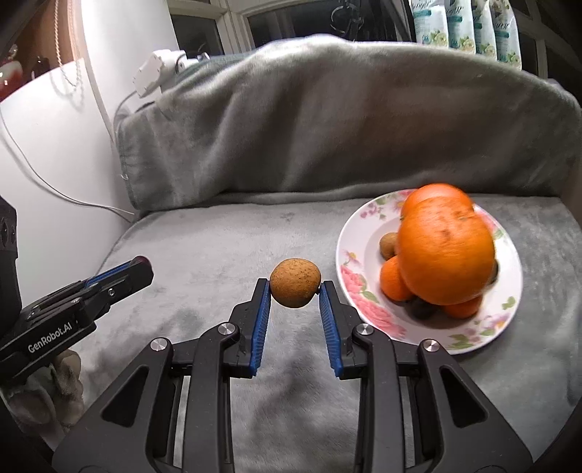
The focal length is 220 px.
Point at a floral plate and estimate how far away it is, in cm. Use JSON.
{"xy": [358, 260], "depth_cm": 18.7}
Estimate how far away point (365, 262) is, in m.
0.189
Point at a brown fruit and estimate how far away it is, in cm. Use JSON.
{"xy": [295, 279], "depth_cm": 11.4}
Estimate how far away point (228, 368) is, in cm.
6.5
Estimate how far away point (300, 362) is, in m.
0.149
